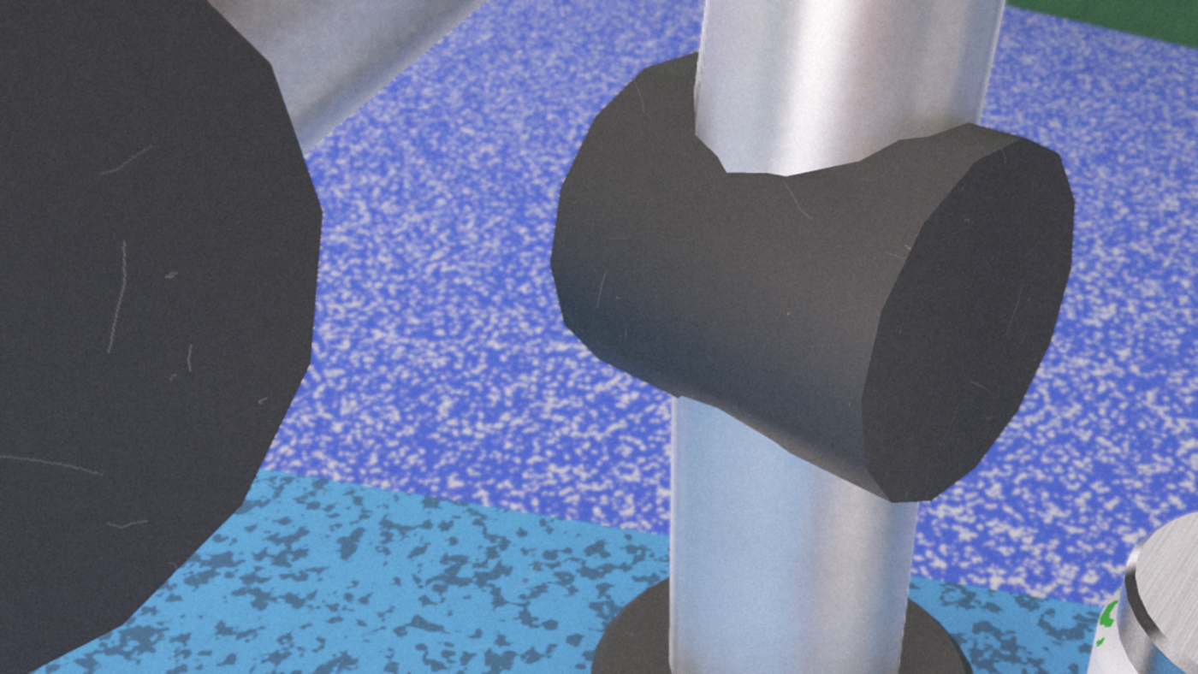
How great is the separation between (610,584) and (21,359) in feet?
1.268

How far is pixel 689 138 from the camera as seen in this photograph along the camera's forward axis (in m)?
0.332

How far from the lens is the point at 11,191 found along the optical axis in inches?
5.54

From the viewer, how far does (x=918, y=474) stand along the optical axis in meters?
0.328

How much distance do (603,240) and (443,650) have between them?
208mm

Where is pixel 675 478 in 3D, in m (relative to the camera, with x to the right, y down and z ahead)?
(0.022, 0.041, 0.383)

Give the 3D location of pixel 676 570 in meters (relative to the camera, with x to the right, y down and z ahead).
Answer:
(0.023, 0.070, 0.395)

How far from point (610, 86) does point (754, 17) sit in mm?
3074

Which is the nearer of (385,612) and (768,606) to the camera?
(768,606)

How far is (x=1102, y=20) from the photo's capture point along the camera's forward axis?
3.695 m

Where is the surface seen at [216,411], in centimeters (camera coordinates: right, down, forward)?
(-4.9, 1.0, 16.9)

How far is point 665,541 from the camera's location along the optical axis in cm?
53.9

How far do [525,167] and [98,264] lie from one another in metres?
2.735

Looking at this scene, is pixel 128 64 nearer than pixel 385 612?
Yes

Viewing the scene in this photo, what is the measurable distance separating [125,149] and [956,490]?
174.2 centimetres

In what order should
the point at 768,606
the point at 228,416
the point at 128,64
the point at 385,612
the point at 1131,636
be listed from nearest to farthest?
the point at 128,64 < the point at 228,416 < the point at 1131,636 < the point at 768,606 < the point at 385,612

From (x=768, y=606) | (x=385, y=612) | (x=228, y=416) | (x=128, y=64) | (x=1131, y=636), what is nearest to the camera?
(x=128, y=64)

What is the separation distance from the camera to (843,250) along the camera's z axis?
11.68 inches

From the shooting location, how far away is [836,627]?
14.60 inches

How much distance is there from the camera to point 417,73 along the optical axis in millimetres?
3459

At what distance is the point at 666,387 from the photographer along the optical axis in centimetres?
36.3
